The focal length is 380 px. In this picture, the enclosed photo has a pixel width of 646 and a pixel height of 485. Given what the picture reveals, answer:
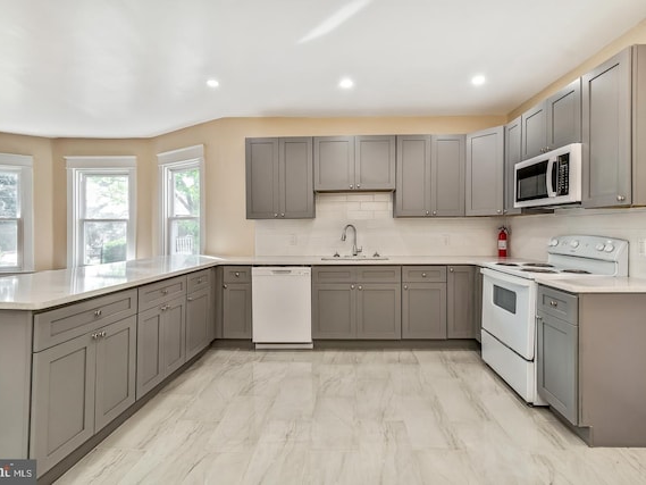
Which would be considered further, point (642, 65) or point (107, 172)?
point (107, 172)

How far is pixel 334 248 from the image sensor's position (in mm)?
4380

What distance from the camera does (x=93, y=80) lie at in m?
3.27

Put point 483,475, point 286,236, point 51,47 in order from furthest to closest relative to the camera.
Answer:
1. point 286,236
2. point 51,47
3. point 483,475

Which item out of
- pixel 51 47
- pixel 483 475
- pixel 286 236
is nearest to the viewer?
pixel 483 475

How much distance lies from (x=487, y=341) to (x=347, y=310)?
1.31m

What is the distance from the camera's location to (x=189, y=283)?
10.6ft

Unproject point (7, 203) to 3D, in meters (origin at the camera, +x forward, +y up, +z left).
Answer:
(4.84, 0.50, 4.07)

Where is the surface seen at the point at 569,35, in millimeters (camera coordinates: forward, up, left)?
(2641, 1445, -1722)

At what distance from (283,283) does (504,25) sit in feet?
9.13

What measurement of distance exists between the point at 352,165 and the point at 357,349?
1.94 metres

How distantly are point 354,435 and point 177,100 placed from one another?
11.3 ft

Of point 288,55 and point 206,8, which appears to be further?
point 288,55

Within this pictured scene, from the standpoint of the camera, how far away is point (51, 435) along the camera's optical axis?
172 centimetres

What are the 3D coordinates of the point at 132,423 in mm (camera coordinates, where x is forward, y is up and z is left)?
(2338, -1123, 1187)

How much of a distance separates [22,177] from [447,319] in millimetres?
5502

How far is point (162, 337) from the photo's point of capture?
109 inches

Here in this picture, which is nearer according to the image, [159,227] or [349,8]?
[349,8]

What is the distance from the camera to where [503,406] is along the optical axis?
2.59 metres

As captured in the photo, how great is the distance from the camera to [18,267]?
16.0 ft

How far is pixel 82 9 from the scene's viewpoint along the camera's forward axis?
225 cm

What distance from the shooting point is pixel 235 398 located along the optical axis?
2.71 meters

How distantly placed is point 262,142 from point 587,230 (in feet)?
10.2
